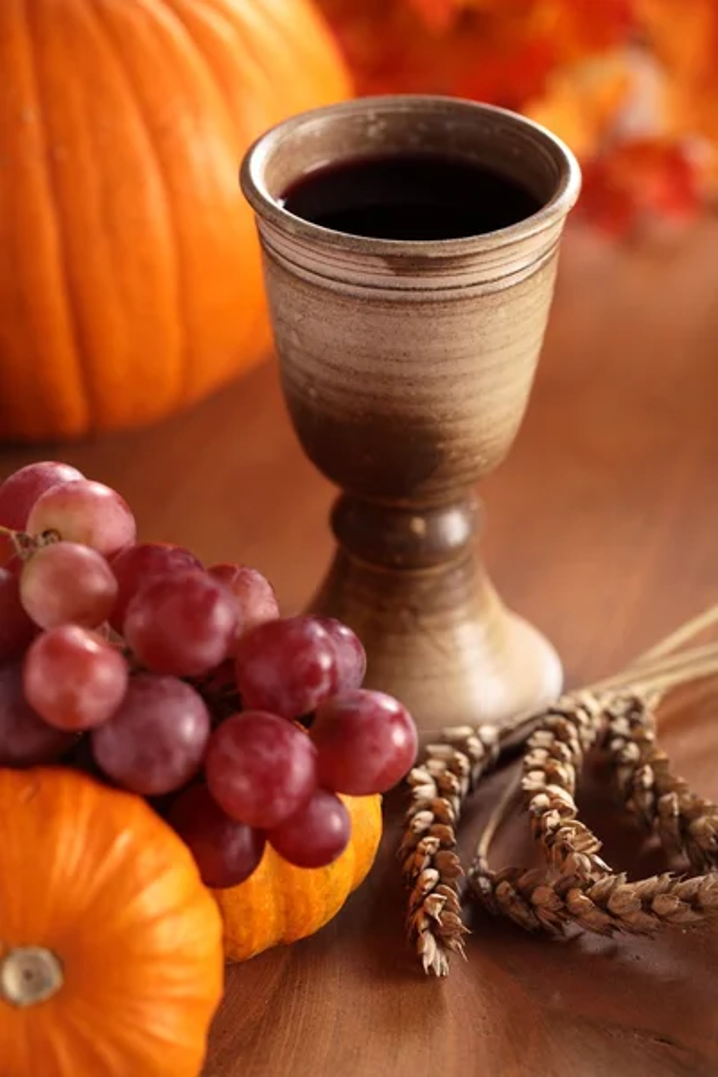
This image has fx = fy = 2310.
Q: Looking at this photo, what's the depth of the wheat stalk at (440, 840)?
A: About 57.4cm.
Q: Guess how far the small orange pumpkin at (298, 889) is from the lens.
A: About 55.1cm.
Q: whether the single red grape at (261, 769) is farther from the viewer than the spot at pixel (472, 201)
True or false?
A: False.
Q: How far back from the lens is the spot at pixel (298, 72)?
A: About 72.8cm.
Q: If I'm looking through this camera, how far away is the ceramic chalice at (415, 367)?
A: About 57.0cm.
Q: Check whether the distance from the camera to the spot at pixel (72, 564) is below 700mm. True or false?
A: True.
